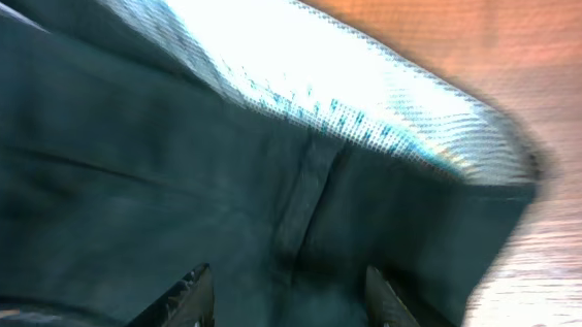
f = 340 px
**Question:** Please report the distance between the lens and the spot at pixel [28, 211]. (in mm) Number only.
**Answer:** 163

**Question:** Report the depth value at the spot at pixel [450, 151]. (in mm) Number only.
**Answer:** 148

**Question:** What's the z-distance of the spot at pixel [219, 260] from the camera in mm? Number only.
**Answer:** 160

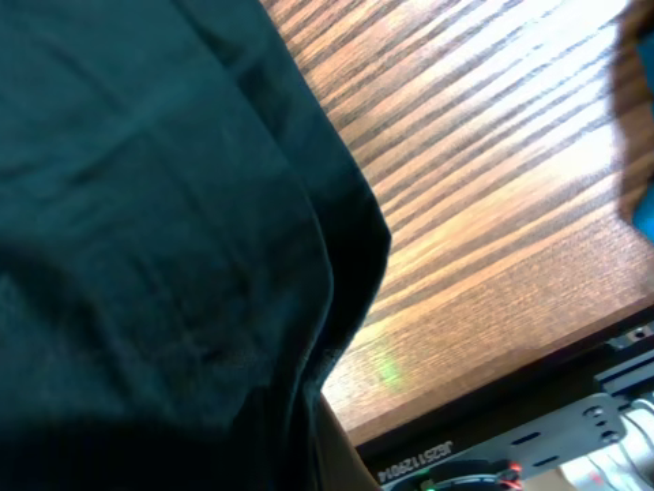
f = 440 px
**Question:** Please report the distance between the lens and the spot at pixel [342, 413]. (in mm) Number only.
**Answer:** 239

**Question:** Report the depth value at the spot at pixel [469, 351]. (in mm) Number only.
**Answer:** 222

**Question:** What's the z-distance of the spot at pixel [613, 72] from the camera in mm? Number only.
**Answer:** 140

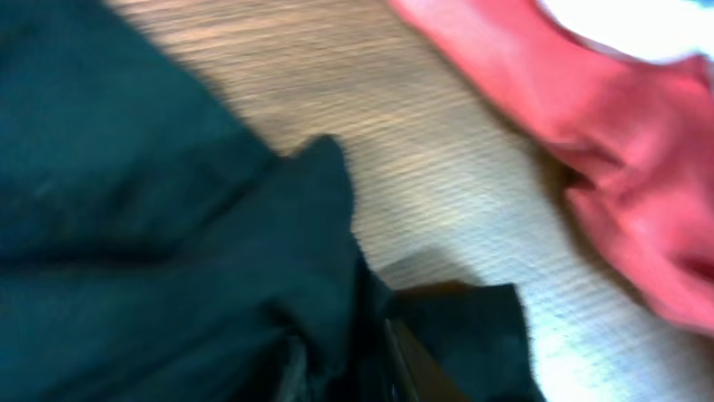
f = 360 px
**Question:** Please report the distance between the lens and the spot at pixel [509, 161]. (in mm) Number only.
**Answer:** 125

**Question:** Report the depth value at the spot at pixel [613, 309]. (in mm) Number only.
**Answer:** 128

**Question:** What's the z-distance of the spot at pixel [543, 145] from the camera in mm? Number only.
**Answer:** 117

